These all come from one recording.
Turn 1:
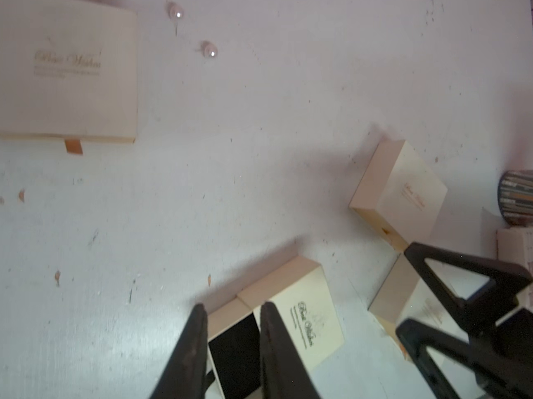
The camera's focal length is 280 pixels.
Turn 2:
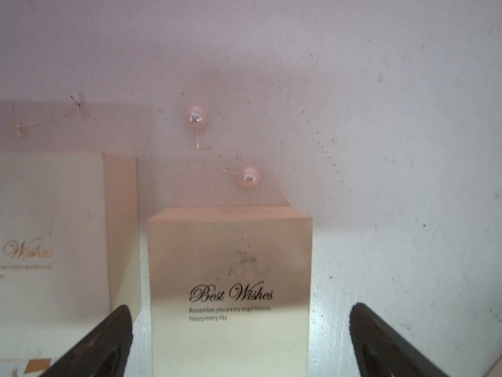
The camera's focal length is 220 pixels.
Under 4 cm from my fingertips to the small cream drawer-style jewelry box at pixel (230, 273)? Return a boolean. True
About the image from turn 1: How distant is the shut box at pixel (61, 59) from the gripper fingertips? About 19.0 cm straight-line.
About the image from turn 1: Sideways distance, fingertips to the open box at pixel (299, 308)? 6.4 cm right, roughly.
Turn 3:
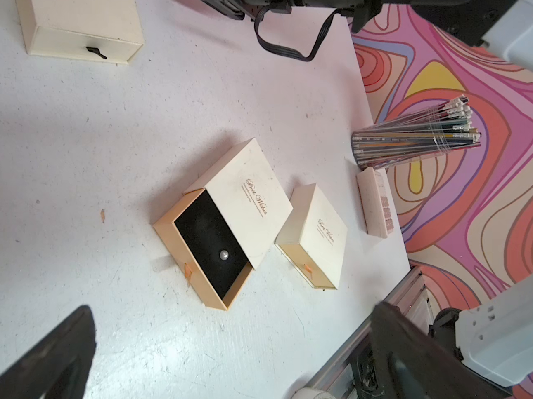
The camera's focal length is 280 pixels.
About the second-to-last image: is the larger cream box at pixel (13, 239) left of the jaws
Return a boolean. True
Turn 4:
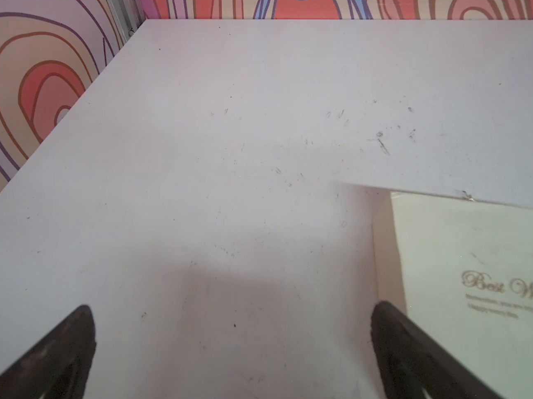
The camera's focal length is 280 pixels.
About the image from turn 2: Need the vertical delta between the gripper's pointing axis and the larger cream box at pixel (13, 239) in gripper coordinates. The larger cream box at pixel (13, 239) is 2.6 cm up.
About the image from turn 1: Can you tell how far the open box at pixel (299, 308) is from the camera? The depth is 25.2 cm.
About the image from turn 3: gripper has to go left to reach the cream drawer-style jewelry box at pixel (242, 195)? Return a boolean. False
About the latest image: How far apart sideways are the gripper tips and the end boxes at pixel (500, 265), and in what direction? Something like 12.2 cm right.
